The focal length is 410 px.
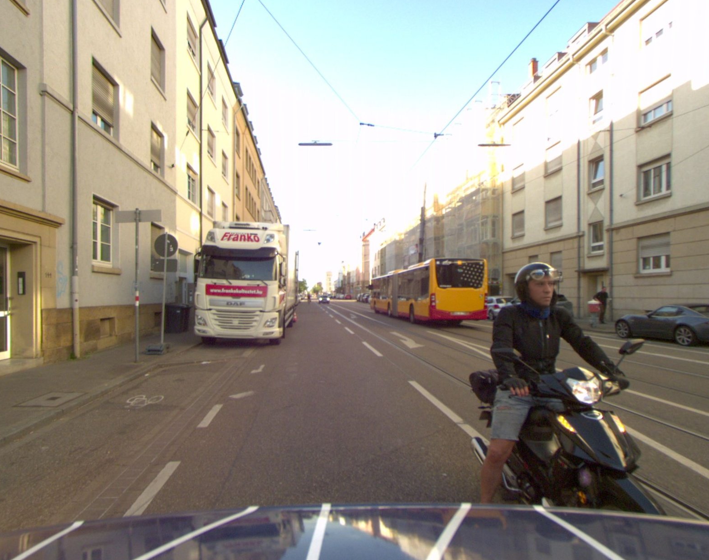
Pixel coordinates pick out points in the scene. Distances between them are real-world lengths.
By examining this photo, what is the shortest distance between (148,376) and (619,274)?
828 inches

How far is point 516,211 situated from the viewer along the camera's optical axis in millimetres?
30394

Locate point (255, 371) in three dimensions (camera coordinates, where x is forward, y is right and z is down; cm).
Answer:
(866, -216, 198)

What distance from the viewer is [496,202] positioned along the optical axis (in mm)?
32884

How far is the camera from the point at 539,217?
2750cm

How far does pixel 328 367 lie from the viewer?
9057mm

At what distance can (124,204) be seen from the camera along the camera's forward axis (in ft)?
37.3

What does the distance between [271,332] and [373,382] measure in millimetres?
4660

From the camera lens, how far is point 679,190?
691 inches

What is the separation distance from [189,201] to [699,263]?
21.0m

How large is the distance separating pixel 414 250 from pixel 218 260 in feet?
135

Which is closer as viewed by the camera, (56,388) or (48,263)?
(56,388)

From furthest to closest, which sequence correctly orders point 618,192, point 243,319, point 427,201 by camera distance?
point 427,201 > point 618,192 > point 243,319

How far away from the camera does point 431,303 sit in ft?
58.8

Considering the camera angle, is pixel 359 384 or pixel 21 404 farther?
pixel 359 384

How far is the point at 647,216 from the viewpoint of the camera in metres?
19.1

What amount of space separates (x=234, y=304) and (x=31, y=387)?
5.30 metres

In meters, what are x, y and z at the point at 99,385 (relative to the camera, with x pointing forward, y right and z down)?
(6.76, -4.43, 1.83)

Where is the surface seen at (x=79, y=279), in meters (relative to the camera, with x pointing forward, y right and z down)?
(9.08, -6.37, -0.01)

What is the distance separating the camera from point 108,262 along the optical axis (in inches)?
426

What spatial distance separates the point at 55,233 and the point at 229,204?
19503mm

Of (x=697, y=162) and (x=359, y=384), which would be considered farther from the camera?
(x=697, y=162)

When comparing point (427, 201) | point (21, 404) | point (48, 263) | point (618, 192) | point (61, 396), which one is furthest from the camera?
point (427, 201)
